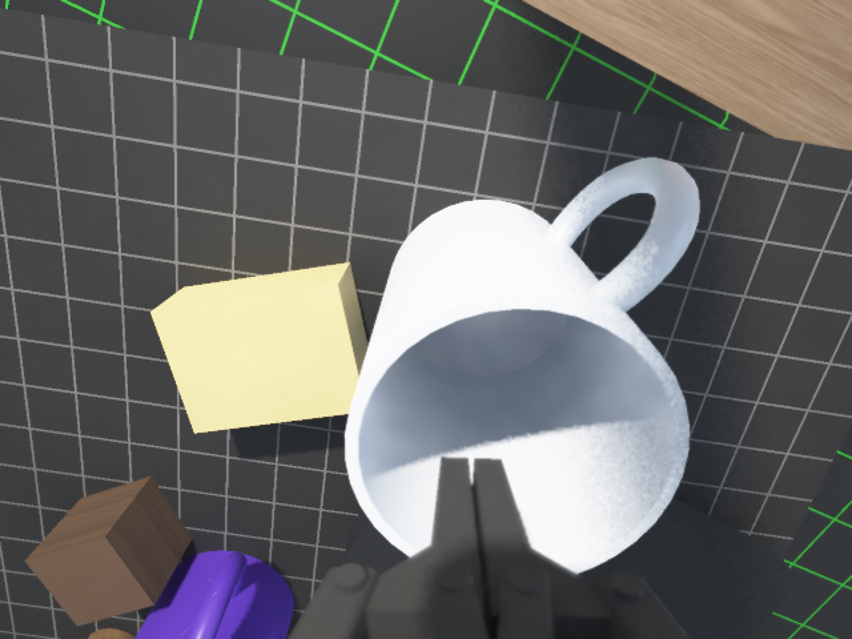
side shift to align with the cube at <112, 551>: Left by 0.14m.
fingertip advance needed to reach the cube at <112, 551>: 0.09m.
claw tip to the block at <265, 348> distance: 0.12m.
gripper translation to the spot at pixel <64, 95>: Left by 0.15m, up by 0.08m and forward by 0.12m.
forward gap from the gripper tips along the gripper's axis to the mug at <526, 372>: 0.12m.
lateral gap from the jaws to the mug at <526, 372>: Right by 0.03m.
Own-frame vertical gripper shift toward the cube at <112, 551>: Down.
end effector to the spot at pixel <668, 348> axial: 0.12m.
